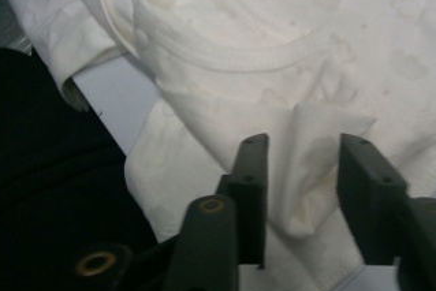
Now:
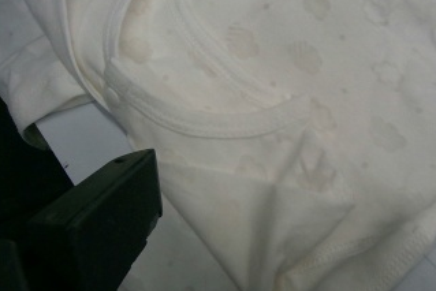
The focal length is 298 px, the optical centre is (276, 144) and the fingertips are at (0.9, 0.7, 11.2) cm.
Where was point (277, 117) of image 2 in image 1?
[298, 49]
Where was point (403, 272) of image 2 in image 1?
[427, 195]
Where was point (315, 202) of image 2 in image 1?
[335, 115]
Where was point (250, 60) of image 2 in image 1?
[270, 1]
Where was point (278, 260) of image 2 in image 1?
[300, 173]
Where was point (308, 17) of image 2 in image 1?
out of view
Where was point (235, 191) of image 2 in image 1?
[258, 120]
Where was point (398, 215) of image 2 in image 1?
[421, 134]
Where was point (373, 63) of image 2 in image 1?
out of view
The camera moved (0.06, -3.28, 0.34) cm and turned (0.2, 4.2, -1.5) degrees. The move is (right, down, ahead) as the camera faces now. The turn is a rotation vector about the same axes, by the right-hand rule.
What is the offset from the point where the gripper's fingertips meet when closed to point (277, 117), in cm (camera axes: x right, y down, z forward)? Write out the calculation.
Match in image 1: (298, 49)
Lens distortion: small
With the camera's turn undone = (298, 49) rotated by (-0.2, -4.2, 1.5) degrees = (279, 51)
Parallax in y = 51 - 117 = -66 px
Pixels from centre = 51 - 144 = -93 px
Depth = (focal length × move down - pixels from centre × move ahead) / parallax = (298 × (-3.28) - (-93) × 0.34) / (-66) = (-977.44 - (-31.62)) / (-66) = -945.82 / (-66) = 14.3 cm
Right of the camera = (x - centre x) × depth / focal length = (277 - 276) × 14.3 / 298 = 0.0 cm
Down from the camera = (y - centre y) × depth / focal length = (117 - 144) × 14.3 / 298 = -1.3 cm
Offset = (right, down, depth) - fingertips = (0.0, -1.3, 14.3) - (0.9, 0.7, 11.2) = (-0.9, -2.0, 3.1) cm
Between the fingers? no
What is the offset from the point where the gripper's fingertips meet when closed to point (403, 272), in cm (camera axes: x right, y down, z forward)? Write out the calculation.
Match in image 1: (427, 195)
Lens distortion: small
With the camera's turn undone = (427, 195) rotated by (-0.2, -4.2, 1.5) degrees = (399, 198)
Parallax in y = 198 - 272 = -74 px
Pixels from centre = 198 - 144 = 54 px
Depth = (focal length × move down - pixels from centre × move ahead) / parallax = (298 × (-3.28) - 54 × 0.34) / (-74) = (-977.44 - 18.36) / (-74) = -995.8 / (-74) = 13.5 cm
Right of the camera = (x - centre x) × depth / focal length = (403 - 276) × 13.5 / 298 = 5.8 cm
Down from the camera = (y - centre y) × depth / focal length = (272 - 144) × 13.5 / 298 = 5.8 cm
Offset = (right, down, depth) - fingertips = (5.8, 5.8, 13.5) - (0.9, 0.7, 11.2) = (4.9, 5.1, 2.3) cm
Between the fingers? no
